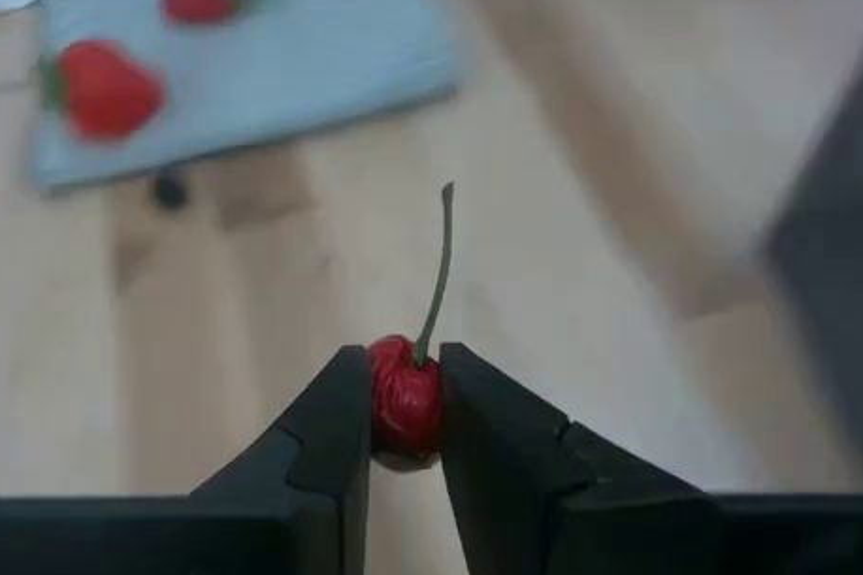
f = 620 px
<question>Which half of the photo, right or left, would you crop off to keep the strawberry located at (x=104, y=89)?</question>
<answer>Right</answer>
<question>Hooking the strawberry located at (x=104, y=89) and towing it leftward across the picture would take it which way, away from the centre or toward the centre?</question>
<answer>Away from the centre</answer>
